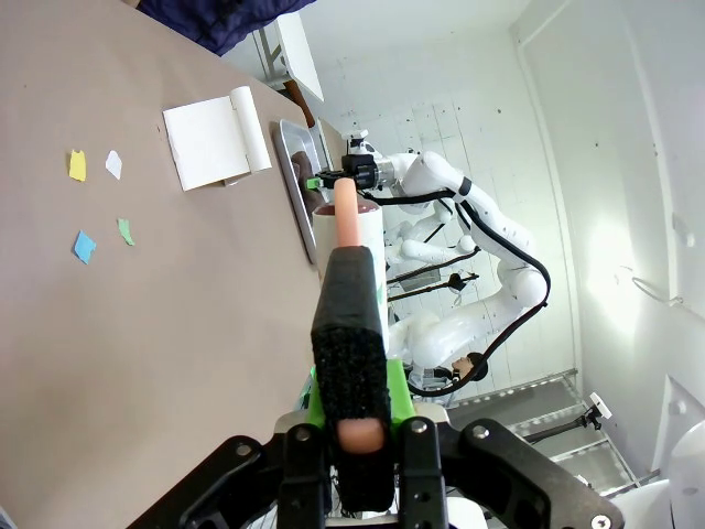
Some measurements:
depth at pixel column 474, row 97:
379 cm
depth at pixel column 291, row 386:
62 cm
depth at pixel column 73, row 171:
25 cm
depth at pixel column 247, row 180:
63 cm
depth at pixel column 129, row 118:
34 cm
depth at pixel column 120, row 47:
32 cm
